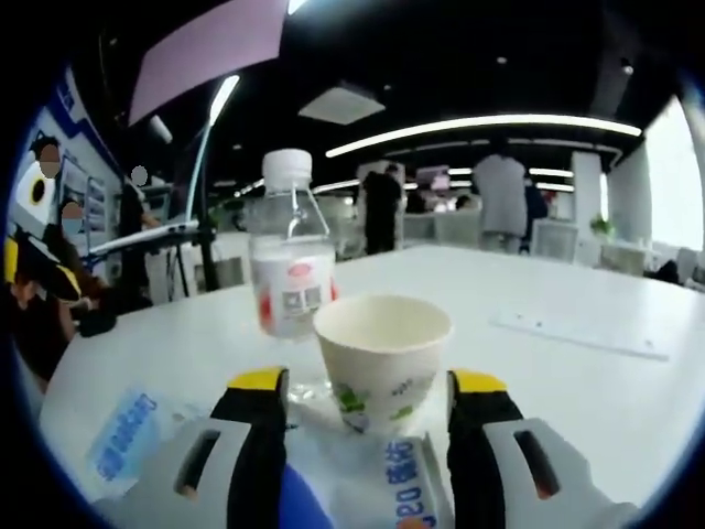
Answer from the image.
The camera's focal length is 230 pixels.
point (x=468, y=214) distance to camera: 6.6 ft
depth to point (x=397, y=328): 0.4 ft
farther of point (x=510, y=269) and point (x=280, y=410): point (x=510, y=269)
